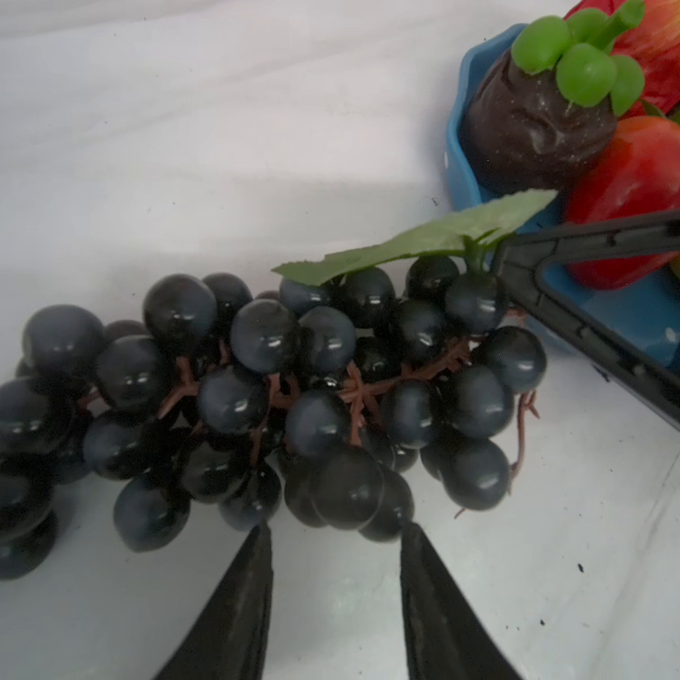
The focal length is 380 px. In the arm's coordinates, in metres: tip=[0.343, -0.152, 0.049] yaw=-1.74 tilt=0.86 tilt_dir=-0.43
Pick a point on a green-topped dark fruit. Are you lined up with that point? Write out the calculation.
Green-topped dark fruit: pixel (542, 130)
Spot straight below the gripper: (307, 529)
Gap right in the picture ≈ 0.078 m
Gap up in the picture ≈ 0.133 m
Picture right, in the arm's axes = (cos(yaw), sin(yaw)) = (cos(-1.74), sin(-1.74)) = (-0.168, -0.986)
Picture up, in the arm's axes = (-sin(yaw), cos(yaw)) = (0.986, -0.168)
Move = gap right × picture right + gap up × picture up = 0.078 × (-0.168, -0.986) + 0.133 × (0.986, -0.168) = (0.118, -0.099) m
Target = tip + move = (0.343, -0.152) + (0.118, -0.099) = (0.461, -0.251) m
Length of the move = √(0.118² + (-0.099)²) = 0.154 m
Lined up (within 0.02 m)? 0.154 ≥ 0.02, so no
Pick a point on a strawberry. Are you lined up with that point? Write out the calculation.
Strawberry: pixel (648, 177)
Spot straight below the gripper: (307, 529)
Gap right in the picture ≈ 0.123 m
Gap up in the picture ≈ 0.121 m
Picture right, in the arm's axes = (cos(yaw), sin(yaw)) = (cos(-1.74), sin(-1.74)) = (-0.168, -0.986)
Picture up, in the arm's axes = (-sin(yaw), cos(yaw)) = (0.986, -0.168)
Move = gap right × picture right + gap up × picture up = 0.123 × (-0.168, -0.986) + 0.121 × (0.986, -0.168) = (0.099, -0.142) m
Target = tip + move = (0.343, -0.152) + (0.099, -0.142) = (0.442, -0.294) m
Length of the move = √(0.099² + (-0.142)²) = 0.173 m
Lined up (within 0.02 m)? 0.173 ≥ 0.02, so no
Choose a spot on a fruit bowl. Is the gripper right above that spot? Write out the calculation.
Fruit bowl: pixel (464, 171)
Spot straight below the gripper: (307, 529)
Gap right in the picture ≈ 0.060 m
Gap up in the picture ≈ 0.132 m
Picture right, in the arm's axes = (cos(yaw), sin(yaw)) = (cos(-1.74), sin(-1.74)) = (-0.168, -0.986)
Picture up, in the arm's axes = (-sin(yaw), cos(yaw)) = (0.986, -0.168)
Move = gap right × picture right + gap up × picture up = 0.060 × (-0.168, -0.986) + 0.132 × (0.986, -0.168) = (0.120, -0.081) m
Target = tip + move = (0.343, -0.152) + (0.120, -0.081) = (0.463, -0.233) m
Length of the move = √(0.120² + (-0.081)²) = 0.145 m
Lined up (within 0.02 m)? 0.145 ≥ 0.02, so no
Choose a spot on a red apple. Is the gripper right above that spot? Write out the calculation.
Red apple: pixel (671, 41)
Spot straight below the gripper: (307, 529)
Gap right in the picture ≈ 0.135 m
Gap up in the picture ≈ 0.175 m
Picture right, in the arm's axes = (cos(yaw), sin(yaw)) = (cos(-1.74), sin(-1.74)) = (-0.168, -0.986)
Picture up, in the arm's axes = (-sin(yaw), cos(yaw)) = (0.986, -0.168)
Move = gap right × picture right + gap up × picture up = 0.135 × (-0.168, -0.986) + 0.175 × (0.986, -0.168) = (0.150, -0.163) m
Target = tip + move = (0.343, -0.152) + (0.150, -0.163) = (0.493, -0.315) m
Length of the move = √(0.150² + (-0.163)²) = 0.222 m
Lined up (within 0.02 m)? 0.222 ≥ 0.02, so no
